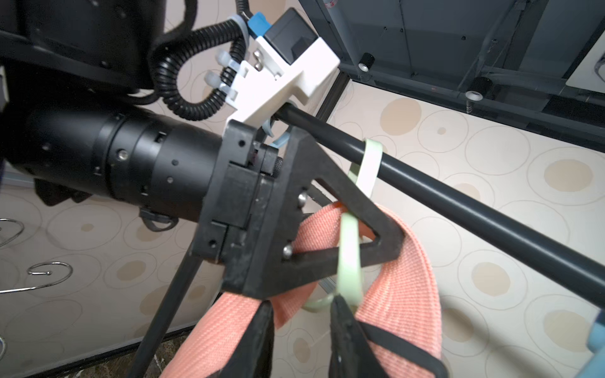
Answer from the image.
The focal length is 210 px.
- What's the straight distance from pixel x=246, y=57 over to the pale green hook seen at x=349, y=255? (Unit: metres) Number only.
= 0.138
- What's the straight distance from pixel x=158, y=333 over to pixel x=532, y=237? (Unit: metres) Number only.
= 0.426
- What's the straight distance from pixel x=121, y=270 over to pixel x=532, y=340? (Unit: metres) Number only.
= 0.854
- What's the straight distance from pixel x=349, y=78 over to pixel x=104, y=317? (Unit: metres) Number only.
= 0.928
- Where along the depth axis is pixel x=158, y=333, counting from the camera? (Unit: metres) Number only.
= 0.308
